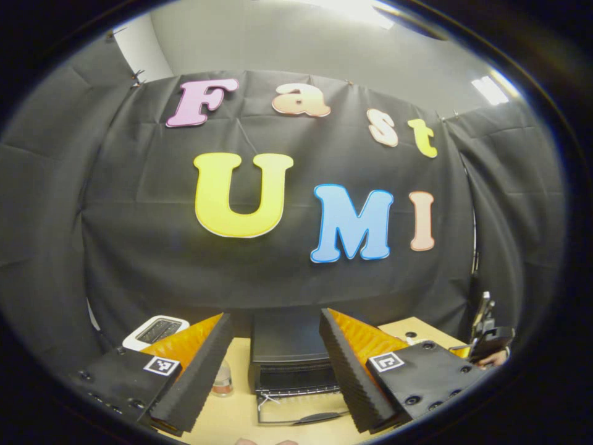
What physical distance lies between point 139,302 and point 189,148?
0.728 metres

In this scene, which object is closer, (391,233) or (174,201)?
(174,201)

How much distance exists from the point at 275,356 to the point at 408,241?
77.8 centimetres

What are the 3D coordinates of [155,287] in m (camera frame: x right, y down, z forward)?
(-0.512, 0.273, 0.554)

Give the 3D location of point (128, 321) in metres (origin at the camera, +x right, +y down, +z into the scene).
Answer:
(-0.706, 0.492, 0.507)

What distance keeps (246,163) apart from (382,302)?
860 millimetres

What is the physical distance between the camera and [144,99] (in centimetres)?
56.0

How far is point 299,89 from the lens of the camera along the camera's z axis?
0.711 m

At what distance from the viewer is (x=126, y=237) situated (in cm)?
52.9

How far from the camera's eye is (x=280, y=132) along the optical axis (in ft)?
2.298

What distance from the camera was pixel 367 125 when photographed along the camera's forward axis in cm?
77.9

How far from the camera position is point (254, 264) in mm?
647

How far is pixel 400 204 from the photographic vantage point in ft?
2.644

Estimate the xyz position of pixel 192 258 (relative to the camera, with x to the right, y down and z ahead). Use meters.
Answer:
(-0.353, 0.138, 0.597)

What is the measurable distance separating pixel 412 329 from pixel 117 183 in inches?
57.39

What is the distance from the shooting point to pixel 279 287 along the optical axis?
0.661m

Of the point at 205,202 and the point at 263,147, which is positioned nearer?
the point at 205,202

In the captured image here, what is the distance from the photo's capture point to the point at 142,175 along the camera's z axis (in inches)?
22.32

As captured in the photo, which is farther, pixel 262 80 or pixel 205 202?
pixel 262 80

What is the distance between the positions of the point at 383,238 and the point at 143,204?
37.78 inches

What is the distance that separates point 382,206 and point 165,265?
0.887 metres
